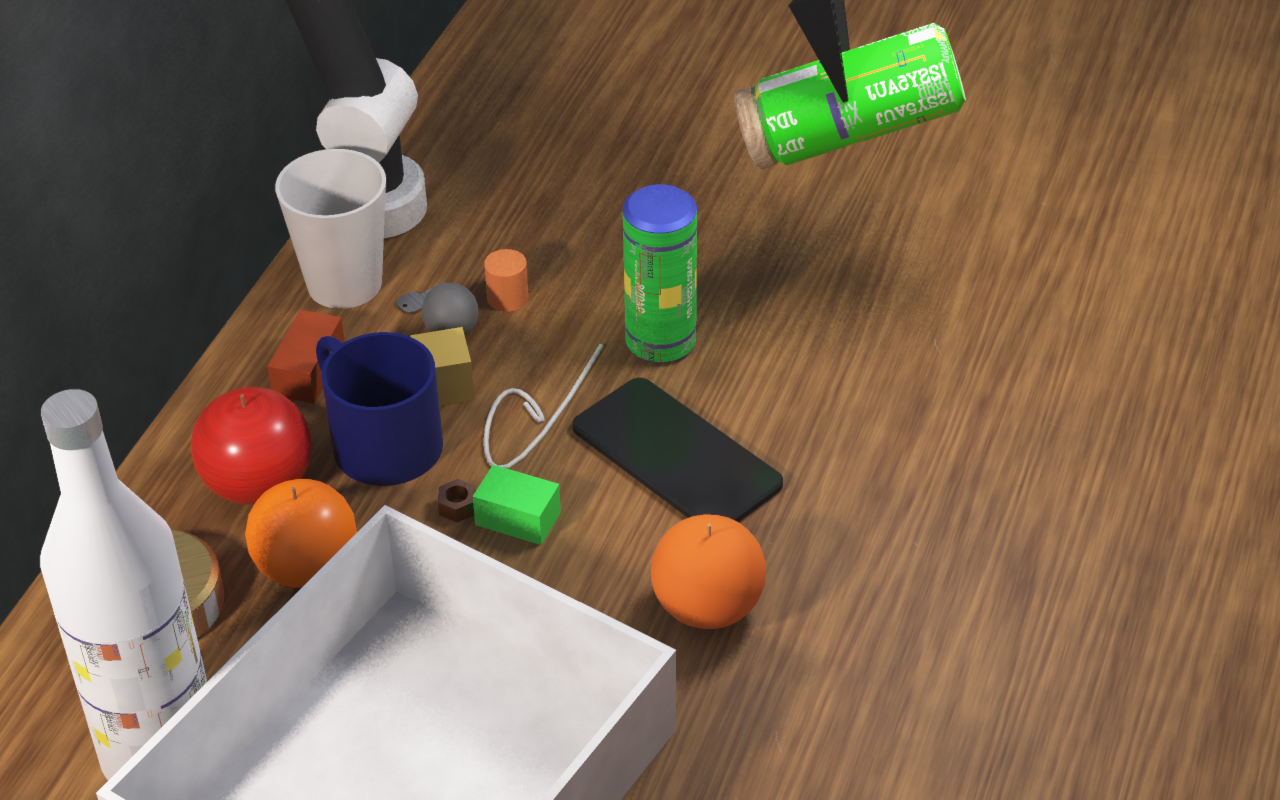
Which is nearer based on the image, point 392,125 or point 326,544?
point 326,544

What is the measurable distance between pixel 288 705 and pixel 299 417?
0.215 m

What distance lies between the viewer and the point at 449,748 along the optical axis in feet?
4.597

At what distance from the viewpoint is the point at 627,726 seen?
4.385ft

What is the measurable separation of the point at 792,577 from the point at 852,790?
0.178m

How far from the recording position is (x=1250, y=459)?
1579 mm

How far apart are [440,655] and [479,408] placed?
235 mm

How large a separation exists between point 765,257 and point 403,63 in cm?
106.7

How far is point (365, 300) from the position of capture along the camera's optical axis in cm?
170.9

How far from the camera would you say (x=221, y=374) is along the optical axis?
165.5cm

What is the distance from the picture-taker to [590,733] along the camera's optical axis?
1.408 metres

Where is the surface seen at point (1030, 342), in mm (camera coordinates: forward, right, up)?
(1669, 294, 43)

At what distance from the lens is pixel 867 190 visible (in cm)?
180.2

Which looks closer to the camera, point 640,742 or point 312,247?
point 640,742

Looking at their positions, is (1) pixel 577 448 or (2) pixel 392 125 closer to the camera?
(1) pixel 577 448

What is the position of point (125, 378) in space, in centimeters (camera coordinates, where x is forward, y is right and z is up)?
(221.7, -51.4, 2.1)

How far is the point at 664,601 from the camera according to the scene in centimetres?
144.7
